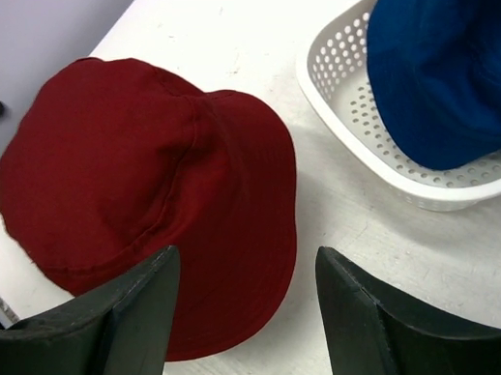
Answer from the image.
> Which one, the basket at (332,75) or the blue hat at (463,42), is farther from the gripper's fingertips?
the basket
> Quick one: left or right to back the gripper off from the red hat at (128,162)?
right
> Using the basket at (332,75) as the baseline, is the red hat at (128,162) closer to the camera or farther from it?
closer
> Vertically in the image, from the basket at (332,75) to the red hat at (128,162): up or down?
down
